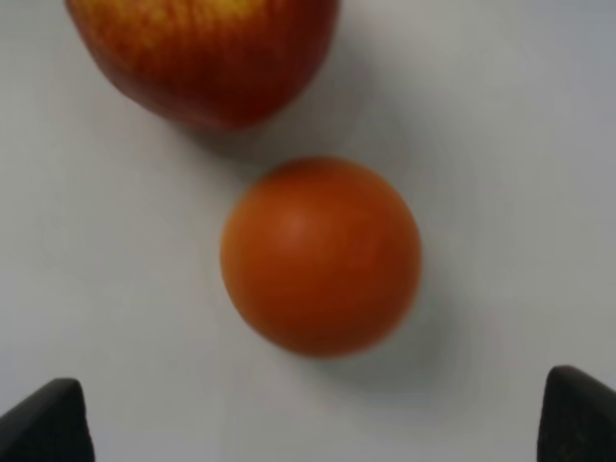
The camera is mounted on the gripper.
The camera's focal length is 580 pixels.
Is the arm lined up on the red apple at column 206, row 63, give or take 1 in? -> no
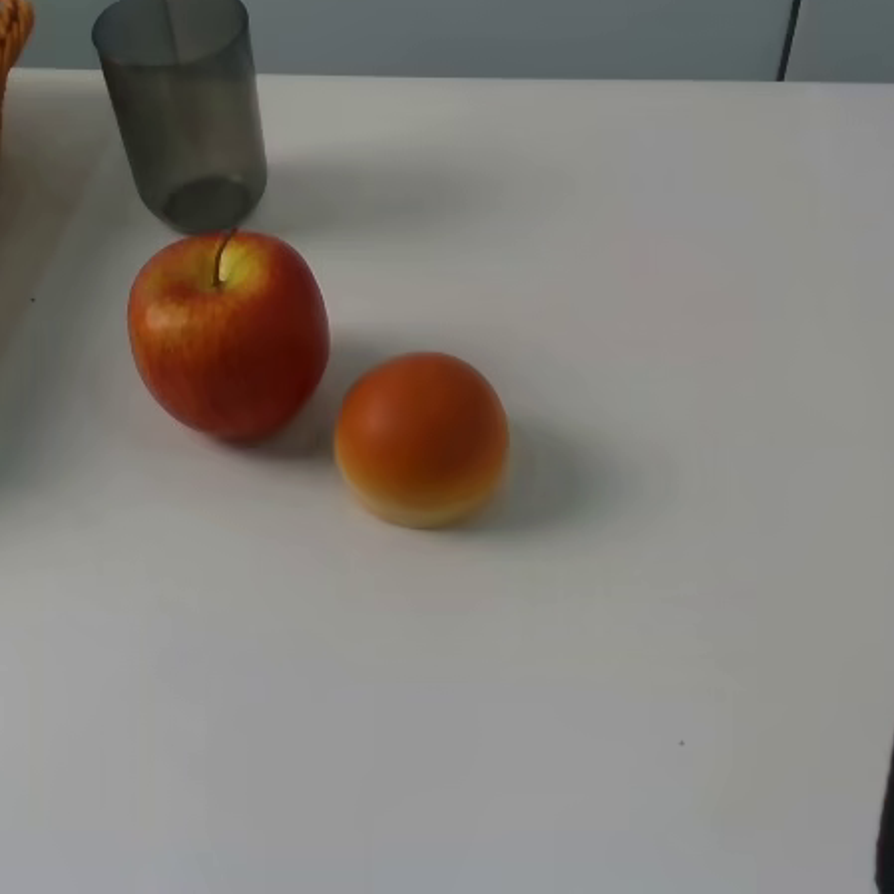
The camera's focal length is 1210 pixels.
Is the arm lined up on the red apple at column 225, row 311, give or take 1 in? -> no
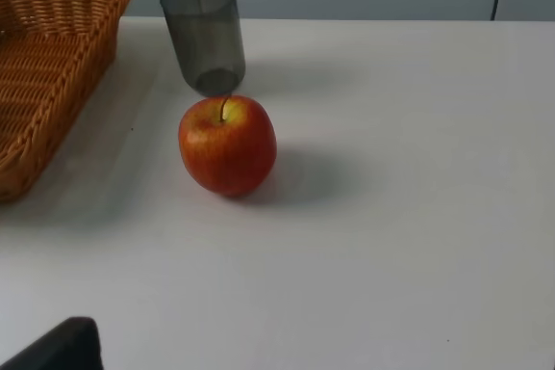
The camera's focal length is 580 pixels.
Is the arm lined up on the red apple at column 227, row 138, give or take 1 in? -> no
